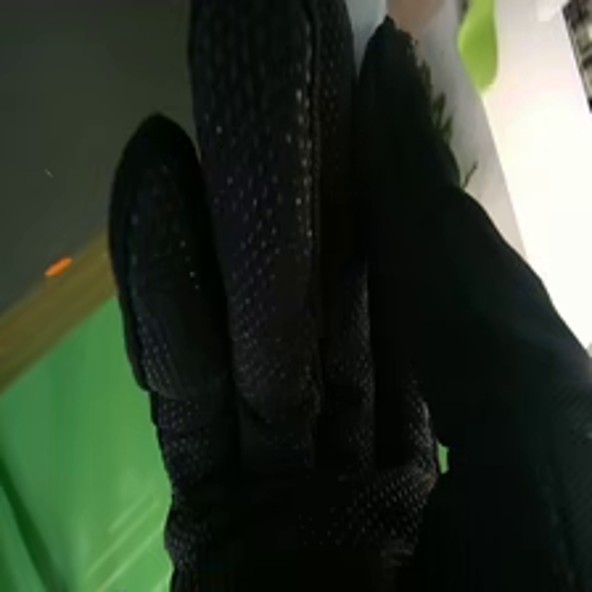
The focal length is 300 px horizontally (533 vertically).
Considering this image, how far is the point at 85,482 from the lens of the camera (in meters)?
1.12

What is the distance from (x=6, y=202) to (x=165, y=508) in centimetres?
116.3

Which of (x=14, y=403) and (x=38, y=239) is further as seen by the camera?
(x=14, y=403)

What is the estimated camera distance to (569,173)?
235.7 centimetres

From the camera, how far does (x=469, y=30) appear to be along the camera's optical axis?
2426 millimetres

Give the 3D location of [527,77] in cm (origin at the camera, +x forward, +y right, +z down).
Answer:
(237.2, 182.9, -97.5)

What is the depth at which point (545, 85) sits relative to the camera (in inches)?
91.22

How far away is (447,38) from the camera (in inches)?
102.61

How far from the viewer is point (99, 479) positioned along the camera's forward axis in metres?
1.13

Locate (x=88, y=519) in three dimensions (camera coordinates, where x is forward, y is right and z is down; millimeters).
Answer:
(1116, -794, 478)

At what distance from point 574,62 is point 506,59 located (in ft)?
1.40

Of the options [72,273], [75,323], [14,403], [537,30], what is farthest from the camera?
[537,30]

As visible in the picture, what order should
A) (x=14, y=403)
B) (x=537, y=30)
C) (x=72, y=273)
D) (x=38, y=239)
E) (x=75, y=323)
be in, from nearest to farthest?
(x=38, y=239) < (x=72, y=273) < (x=75, y=323) < (x=14, y=403) < (x=537, y=30)

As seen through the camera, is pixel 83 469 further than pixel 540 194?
No

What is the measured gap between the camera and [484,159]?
2.61 m

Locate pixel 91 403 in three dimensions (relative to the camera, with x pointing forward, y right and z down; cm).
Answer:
(113.7, -79.8, 23.5)

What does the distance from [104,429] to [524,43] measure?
10.244 feet

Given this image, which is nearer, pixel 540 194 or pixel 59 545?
pixel 59 545

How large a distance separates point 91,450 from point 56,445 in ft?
0.39

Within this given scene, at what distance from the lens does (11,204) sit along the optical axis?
0.576 feet

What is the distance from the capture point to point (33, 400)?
3.612ft

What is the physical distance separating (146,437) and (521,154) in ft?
9.82

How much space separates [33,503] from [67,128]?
4.393 feet
